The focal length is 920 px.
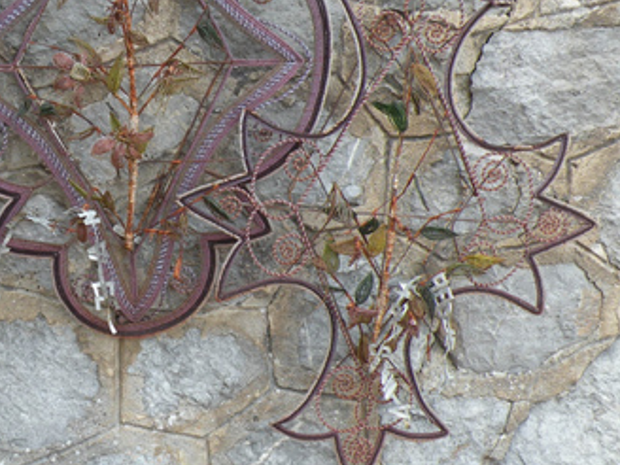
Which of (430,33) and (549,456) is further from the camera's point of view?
(549,456)

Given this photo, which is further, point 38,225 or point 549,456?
point 549,456

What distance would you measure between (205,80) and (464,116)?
0.54 metres

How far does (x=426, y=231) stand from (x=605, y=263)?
43cm

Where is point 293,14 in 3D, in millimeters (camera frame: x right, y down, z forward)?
(-32, -435, 1812)

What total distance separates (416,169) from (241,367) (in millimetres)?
559

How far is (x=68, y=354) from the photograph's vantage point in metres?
1.91

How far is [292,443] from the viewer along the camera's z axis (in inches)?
80.1

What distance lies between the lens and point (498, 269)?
78.5 inches

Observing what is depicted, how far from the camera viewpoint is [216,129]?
1753mm

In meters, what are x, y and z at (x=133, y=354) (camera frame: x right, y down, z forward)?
(-0.38, 0.26, 1.94)

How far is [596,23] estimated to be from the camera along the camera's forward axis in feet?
6.34

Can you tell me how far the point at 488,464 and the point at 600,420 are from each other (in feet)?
0.85

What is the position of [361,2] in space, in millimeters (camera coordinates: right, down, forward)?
(102, -455, 1819)

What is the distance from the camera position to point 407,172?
193 cm

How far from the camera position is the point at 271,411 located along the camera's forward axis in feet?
6.61

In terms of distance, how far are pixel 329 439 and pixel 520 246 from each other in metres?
0.58

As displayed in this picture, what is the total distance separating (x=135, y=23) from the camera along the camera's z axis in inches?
69.5

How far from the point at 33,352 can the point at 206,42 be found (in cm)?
74

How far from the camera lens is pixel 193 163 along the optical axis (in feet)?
5.76
